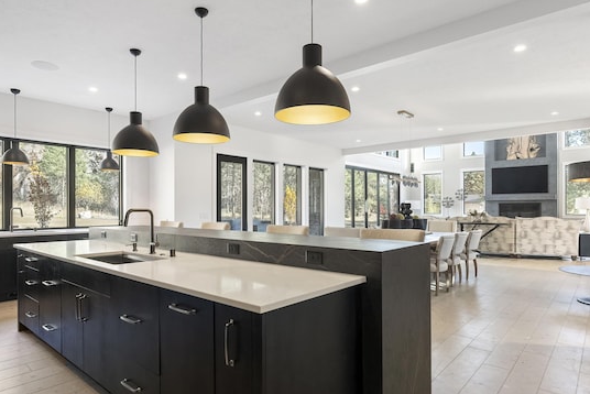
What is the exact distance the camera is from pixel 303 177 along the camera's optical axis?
9.30m

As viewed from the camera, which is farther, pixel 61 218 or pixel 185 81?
pixel 61 218

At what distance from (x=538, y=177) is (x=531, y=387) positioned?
12.4 meters

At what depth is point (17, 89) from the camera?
5.09 metres

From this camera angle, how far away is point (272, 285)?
5.78ft

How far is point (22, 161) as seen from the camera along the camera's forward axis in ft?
15.7

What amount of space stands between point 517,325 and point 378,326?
9.51 ft

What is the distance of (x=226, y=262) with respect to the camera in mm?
2493

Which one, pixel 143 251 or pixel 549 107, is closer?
pixel 143 251

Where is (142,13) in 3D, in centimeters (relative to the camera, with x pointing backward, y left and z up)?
(-320, 133, 159)

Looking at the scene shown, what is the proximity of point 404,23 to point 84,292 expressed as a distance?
348cm

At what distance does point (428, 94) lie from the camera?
5678 millimetres

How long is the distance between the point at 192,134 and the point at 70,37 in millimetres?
1699

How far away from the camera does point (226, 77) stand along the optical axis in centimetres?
486

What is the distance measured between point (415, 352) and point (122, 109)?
5.98 metres

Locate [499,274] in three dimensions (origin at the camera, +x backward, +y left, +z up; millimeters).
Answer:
(-6951, -3739, -1432)

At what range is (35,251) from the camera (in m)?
3.14

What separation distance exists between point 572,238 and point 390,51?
24.8ft

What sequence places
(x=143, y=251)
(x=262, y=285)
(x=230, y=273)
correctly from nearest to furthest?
(x=262, y=285) < (x=230, y=273) < (x=143, y=251)

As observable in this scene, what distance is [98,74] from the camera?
4598 millimetres

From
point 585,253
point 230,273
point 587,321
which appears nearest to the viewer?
point 230,273

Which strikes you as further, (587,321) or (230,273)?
(587,321)

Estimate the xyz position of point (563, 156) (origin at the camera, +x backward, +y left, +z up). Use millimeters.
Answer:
(-12670, -8797, 1309)
